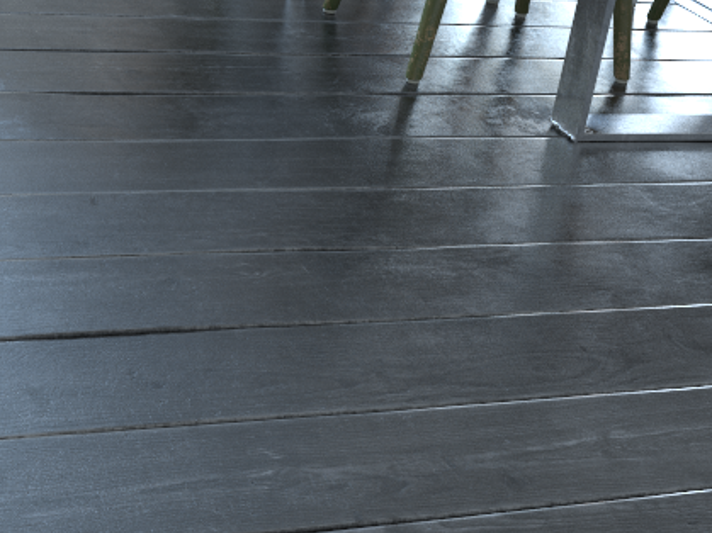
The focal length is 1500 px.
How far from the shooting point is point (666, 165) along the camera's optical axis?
2.23m

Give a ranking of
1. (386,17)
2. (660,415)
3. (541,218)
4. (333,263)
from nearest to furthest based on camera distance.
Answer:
(660,415) < (333,263) < (541,218) < (386,17)

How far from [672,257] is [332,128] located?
533 millimetres

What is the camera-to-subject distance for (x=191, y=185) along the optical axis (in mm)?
1901

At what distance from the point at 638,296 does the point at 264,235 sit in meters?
0.45

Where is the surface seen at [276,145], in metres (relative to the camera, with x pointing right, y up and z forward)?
(-0.11, 0.17, 2.07)

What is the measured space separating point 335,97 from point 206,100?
21 cm

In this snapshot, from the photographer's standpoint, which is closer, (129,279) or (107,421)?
(107,421)

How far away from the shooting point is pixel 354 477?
1.37 m

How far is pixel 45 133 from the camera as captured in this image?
1.98 m

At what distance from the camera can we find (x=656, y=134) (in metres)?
2.31

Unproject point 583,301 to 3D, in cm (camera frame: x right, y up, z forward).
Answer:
(27, -4, 177)

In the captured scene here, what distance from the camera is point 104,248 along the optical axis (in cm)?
170

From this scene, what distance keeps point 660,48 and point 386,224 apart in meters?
1.11

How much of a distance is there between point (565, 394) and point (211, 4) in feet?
4.25

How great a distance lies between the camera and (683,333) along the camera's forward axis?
1.74 metres

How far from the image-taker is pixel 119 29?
2.41m

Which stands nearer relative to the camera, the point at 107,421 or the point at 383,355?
the point at 107,421

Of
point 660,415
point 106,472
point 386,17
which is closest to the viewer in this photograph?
point 106,472

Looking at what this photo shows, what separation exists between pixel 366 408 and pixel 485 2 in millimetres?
1580

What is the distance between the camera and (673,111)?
2466mm

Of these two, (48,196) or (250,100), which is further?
(250,100)

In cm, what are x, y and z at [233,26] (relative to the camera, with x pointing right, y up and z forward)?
(-21, 41, 252)
